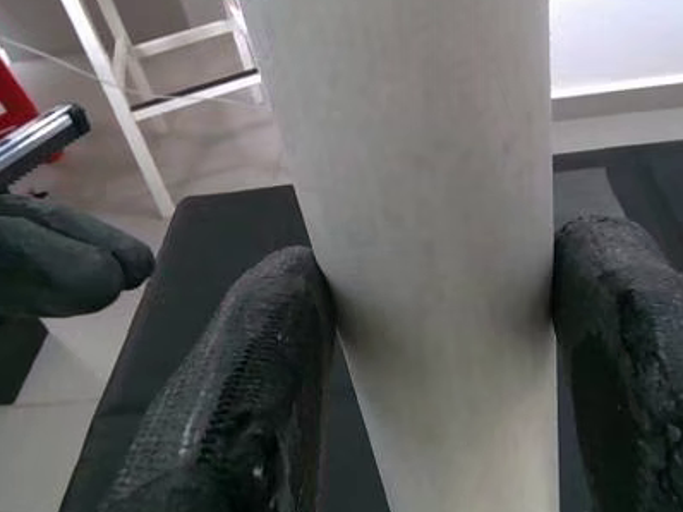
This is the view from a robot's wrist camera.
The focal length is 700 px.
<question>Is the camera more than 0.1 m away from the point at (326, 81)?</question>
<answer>nope</answer>
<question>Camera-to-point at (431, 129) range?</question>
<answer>0.070 m</answer>
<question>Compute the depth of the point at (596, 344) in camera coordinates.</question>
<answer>0.077 m</answer>
